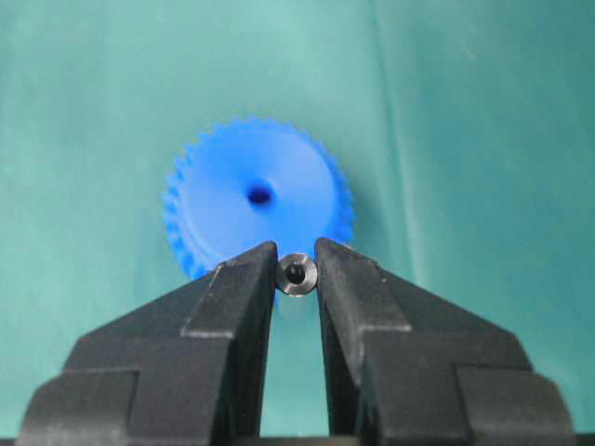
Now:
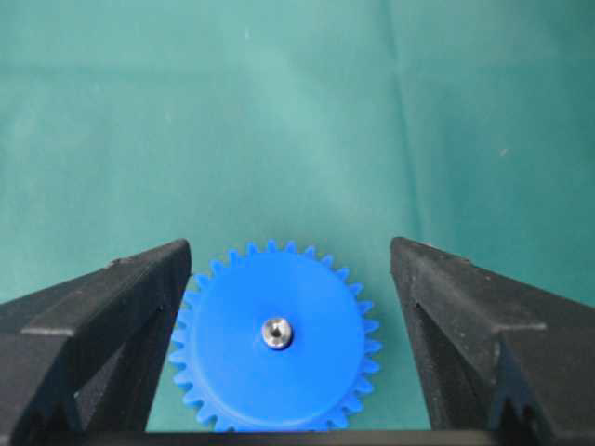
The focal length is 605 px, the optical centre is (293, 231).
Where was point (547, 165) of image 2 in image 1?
[507, 53]
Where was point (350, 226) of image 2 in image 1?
[326, 108]
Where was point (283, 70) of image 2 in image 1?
out of view
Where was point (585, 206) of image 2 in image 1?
[541, 89]
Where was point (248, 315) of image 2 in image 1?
[233, 173]
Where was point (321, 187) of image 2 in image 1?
[299, 74]
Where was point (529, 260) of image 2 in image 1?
[489, 137]
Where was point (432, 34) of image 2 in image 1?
out of view
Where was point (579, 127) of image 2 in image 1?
[538, 19]
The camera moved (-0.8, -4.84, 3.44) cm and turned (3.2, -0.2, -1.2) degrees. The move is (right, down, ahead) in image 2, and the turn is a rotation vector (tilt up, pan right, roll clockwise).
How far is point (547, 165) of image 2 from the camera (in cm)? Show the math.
Same point in image 1: (507, 53)
Lens distortion: small
Corrected for the turn = (507, 53) rotated by (-3.2, 0.2, 1.2) degrees = (510, 93)
Disparity in y = 93 − 165 = -72 px
Pixels from centre = 93 − 231 = -138 px
Depth = (focal length × move down − pixels from centre × move ahead) / disparity = (605 × (-4.84) − (-138) × 3.44) / (-72) = (-2928.2 − (-474.72)) / (-72) = -2453.48 / (-72) = 34.1 cm
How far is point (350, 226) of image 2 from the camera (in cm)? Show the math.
Same point in image 1: (326, 108)
Lens distortion: small
Corrected for the turn = (326, 108) rotated by (-3.2, 0.2, 1.2) degrees = (330, 144)
Disparity in y = 144 − 226 = -82 px
Pixels from centre = 144 − 231 = -87 px
Depth = (focal length × move down − pixels from centre × move ahead) / disparity = (605 × (-4.84) − (-87) × 3.44) / (-82) = (-2928.2 − (-299.28)) / (-82) = -2628.92 / (-82) = 32.1 cm
